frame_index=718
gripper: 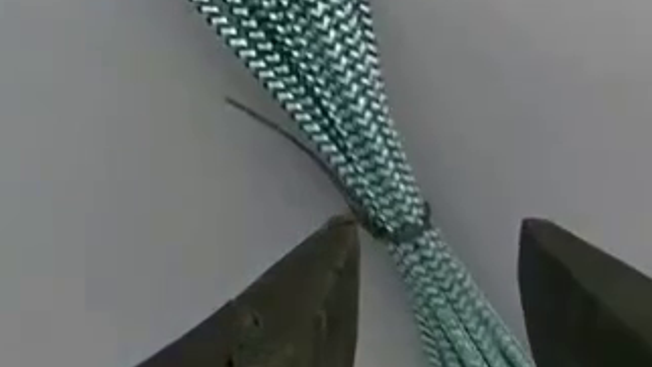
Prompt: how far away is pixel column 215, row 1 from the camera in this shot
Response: 4.9 inches

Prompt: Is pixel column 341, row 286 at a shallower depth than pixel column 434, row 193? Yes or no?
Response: Yes

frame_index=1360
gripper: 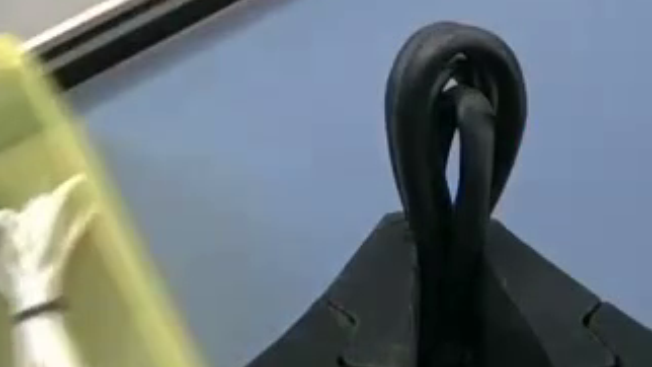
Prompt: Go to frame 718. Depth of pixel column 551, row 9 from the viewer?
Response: 5.2 inches

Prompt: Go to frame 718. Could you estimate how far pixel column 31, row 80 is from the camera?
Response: 5.5 inches

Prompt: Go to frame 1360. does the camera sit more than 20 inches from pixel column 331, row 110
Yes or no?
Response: No

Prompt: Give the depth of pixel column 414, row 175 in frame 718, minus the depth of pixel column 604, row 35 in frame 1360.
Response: -8.1 inches

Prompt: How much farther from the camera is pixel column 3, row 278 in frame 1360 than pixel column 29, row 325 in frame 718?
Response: 6.2 inches

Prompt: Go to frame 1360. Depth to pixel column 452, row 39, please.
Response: 3.8 inches

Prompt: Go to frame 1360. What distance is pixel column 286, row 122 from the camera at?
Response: 13.6 inches

